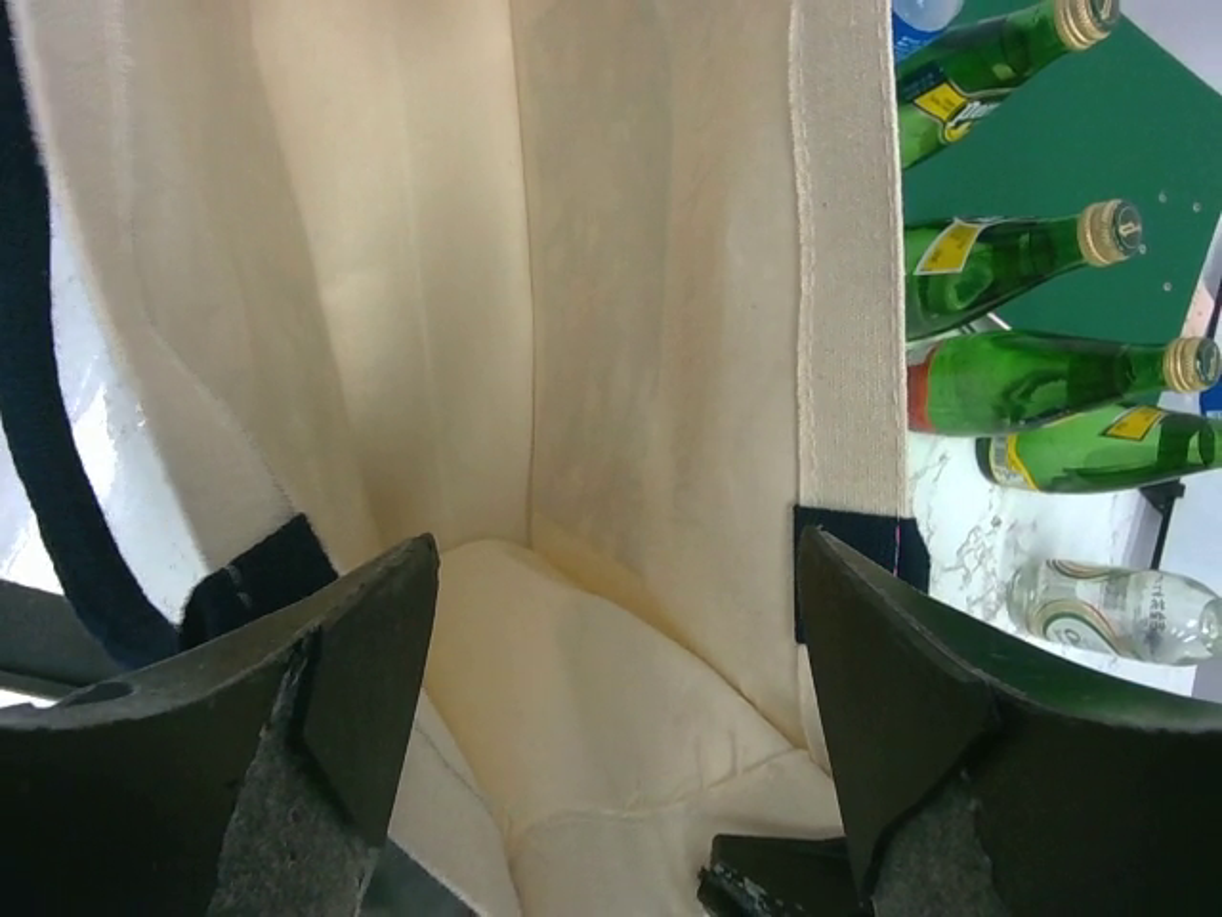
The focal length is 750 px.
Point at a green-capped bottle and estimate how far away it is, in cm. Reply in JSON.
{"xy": [951, 85], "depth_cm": 38.0}
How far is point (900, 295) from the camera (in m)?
0.204
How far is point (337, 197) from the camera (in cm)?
34.5
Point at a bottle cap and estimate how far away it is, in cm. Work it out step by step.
Location: (1110, 228)
Opposite edges: (1080, 239), (1140, 227)
Size in the image = √((1140 − 1080)² + (239 − 227)²) = 61 px
Real size ≈ 2.7 cm
Distance from the camera = focal length × real size ÷ size in the image = 750 × 2.7 ÷ 61 = 33.2 cm
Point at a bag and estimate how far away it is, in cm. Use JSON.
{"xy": [524, 281], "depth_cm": 39.1}
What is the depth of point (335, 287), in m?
0.344
